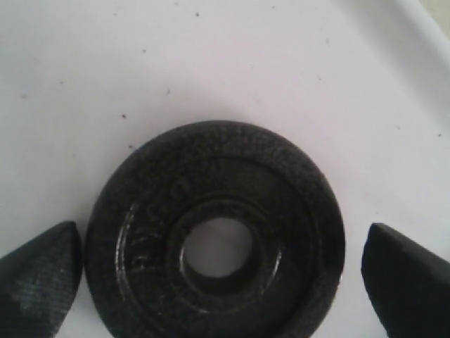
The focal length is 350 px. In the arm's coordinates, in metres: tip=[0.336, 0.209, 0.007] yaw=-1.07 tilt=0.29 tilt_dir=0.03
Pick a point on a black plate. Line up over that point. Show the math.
Black plate: pixel (219, 233)
Spot straight below the gripper: (216, 232)
Offset right in the picture ≈ 0.001 m
Offset up in the picture ≈ 0.000 m
Picture right, in the arm's axes = (cos(yaw), sin(yaw)) = (cos(-1.07), sin(-1.07)) = (0.480, -0.877)
Picture up, in the arm's axes = (-sin(yaw), cos(yaw)) = (0.877, 0.480)
Move = offset right * picture right + offset up * picture up = 0.001 * (0.480, -0.877) + 0.000 * (0.877, 0.480) = (0.000, -0.001) m
Target = tip + move = (0.336, 0.209) + (0.000, -0.001) = (0.336, 0.208) m
Length of the move = sqrt(0.000^2 + (-0.001)^2) = 0.001 m
Already lined up (within 0.02 m)? 0.001 < 0.02, so yes
